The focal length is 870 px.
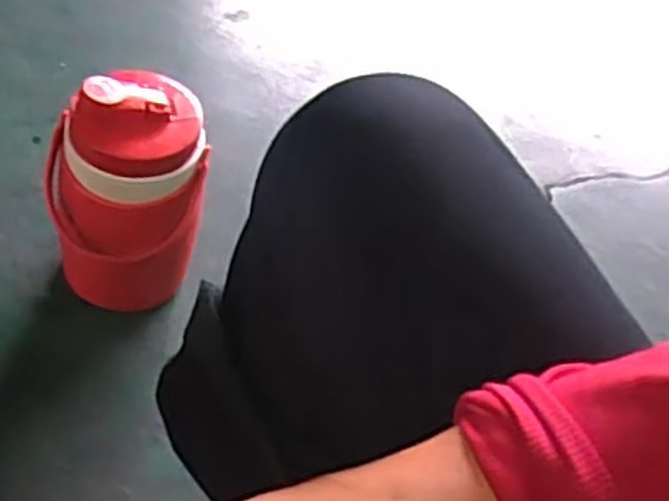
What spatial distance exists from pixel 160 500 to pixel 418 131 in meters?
0.389

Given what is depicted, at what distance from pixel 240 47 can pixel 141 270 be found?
48.3 centimetres

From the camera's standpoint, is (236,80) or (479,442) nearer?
(479,442)

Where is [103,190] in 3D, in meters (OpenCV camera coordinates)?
(-0.181, -0.046, 0.663)

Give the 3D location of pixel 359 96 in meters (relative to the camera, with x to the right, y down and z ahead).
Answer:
(0.011, -0.075, 0.431)

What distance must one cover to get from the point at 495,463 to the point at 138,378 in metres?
0.490

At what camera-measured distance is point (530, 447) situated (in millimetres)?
335

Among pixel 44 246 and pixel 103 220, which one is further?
pixel 44 246

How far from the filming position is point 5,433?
684 mm

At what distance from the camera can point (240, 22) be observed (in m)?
1.126

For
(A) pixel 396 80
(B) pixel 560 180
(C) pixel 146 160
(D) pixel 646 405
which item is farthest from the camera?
(B) pixel 560 180

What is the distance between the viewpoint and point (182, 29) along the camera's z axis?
1.100 metres

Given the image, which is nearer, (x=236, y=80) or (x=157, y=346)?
(x=157, y=346)

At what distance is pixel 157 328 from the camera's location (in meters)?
0.802

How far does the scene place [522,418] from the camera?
34.3 cm

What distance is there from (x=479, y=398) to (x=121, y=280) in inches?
17.02

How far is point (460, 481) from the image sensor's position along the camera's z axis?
336 millimetres

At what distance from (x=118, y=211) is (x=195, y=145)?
8.1 centimetres

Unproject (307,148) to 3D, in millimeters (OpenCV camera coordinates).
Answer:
(-15, -52, 444)

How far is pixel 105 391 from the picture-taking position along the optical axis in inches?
29.43

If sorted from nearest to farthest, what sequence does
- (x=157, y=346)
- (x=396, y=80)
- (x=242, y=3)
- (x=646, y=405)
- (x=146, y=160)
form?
1. (x=646, y=405)
2. (x=396, y=80)
3. (x=146, y=160)
4. (x=157, y=346)
5. (x=242, y=3)

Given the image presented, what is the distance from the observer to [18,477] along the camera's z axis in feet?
2.156

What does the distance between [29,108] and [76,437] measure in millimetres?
416
